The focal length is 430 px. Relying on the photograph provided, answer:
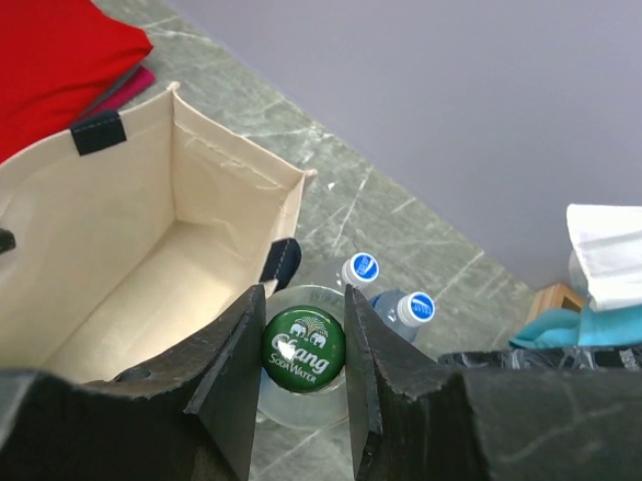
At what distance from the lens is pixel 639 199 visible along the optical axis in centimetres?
55.3

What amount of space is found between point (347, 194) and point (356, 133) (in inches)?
4.21

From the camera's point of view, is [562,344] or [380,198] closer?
[562,344]

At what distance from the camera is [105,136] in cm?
34.1

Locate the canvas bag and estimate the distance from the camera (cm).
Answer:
(125, 235), 47.0 cm

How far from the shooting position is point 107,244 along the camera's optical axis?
1.497 feet

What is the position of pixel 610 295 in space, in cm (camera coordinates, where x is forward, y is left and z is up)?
(35.5, -24.1, -4.6)

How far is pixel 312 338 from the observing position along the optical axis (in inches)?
3.81

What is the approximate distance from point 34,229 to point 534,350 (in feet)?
1.426

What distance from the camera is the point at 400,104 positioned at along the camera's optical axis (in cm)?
63.9

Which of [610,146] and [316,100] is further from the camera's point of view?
[316,100]

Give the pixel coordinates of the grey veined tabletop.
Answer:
[399,214]

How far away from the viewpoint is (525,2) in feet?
1.555

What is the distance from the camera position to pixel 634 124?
0.497 m

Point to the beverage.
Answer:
(302,350)

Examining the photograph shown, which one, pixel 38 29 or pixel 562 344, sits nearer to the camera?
pixel 562 344

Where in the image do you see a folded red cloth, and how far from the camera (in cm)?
[36, 58], 55.5 cm

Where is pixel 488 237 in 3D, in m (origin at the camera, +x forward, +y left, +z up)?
(0.718, -0.279, 0.005)

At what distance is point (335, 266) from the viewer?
1.456 feet

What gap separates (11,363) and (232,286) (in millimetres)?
250

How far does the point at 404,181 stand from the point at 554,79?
0.276 meters
